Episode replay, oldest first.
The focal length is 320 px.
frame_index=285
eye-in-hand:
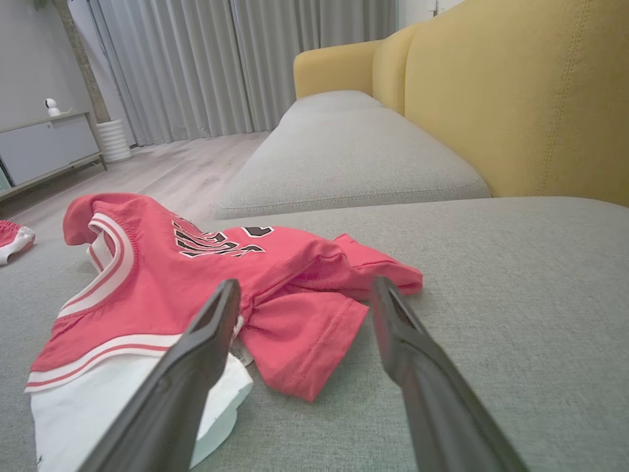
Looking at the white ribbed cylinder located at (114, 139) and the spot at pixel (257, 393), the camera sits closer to the spot at pixel (257, 393).
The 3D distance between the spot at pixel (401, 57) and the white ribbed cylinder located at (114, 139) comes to 273.1cm.
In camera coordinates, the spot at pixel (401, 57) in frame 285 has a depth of 152.9cm.
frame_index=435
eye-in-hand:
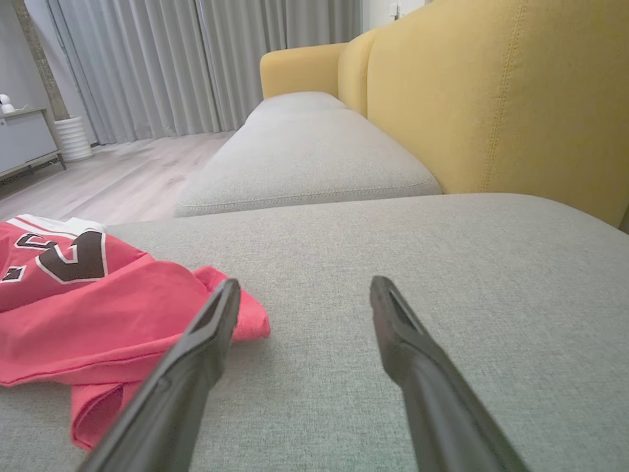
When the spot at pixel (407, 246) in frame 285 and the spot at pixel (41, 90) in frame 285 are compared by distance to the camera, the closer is the spot at pixel (407, 246) in frame 285.
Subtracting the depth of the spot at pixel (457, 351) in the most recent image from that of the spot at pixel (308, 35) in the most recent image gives 313.5cm.
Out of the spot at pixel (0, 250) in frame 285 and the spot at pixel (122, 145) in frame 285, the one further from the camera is the spot at pixel (122, 145) in frame 285.
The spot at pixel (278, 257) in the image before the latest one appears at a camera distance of 23.6cm.
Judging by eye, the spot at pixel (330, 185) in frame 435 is 62.7cm from the camera.
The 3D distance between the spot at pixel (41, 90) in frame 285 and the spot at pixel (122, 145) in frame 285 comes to 73.0cm.
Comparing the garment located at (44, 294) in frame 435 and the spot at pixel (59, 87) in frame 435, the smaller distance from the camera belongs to the garment located at (44, 294) in frame 435.
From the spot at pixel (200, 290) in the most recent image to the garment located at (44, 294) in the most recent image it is 11.5cm.
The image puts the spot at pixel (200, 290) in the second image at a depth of 22.7cm.
